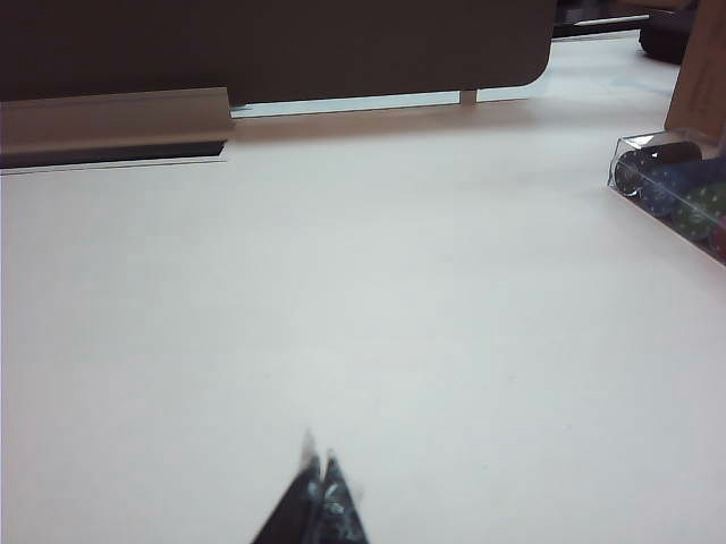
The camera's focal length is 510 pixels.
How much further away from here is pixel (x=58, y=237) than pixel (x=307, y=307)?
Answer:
Pixel (x=58, y=237) is more remote from the camera than pixel (x=307, y=307) by 4.1 inches.
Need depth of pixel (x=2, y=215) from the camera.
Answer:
Seen from the camera, pixel (x=2, y=215) lies at a depth of 20.3 inches.
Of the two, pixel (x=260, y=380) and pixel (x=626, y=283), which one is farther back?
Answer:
Between pixel (x=260, y=380) and pixel (x=626, y=283), the one lying at greater depth is pixel (x=626, y=283).
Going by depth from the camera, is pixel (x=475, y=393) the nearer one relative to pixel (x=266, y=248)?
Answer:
yes
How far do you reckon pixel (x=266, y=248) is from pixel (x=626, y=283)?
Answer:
Taking depth into account, pixel (x=266, y=248) and pixel (x=626, y=283) are 11.0 inches apart.
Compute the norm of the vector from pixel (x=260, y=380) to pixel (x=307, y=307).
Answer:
Measured in 3D, the distance from pixel (x=260, y=380) to pixel (x=307, y=307) is 2.8 inches.
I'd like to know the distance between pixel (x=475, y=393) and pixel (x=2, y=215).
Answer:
In the real scene, pixel (x=475, y=393) and pixel (x=2, y=215) are separated by 19.5 inches, point to point.
